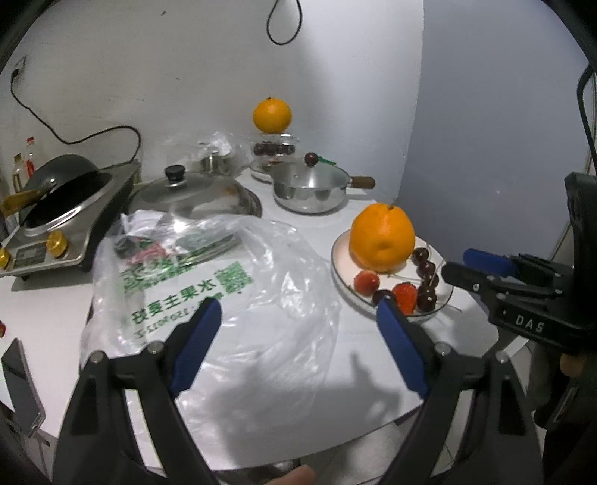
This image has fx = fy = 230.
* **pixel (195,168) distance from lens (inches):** 21.3
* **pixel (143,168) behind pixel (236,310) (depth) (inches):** 12.0
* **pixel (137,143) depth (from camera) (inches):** 20.1
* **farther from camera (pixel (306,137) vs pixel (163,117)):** pixel (306,137)
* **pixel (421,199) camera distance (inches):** 22.0
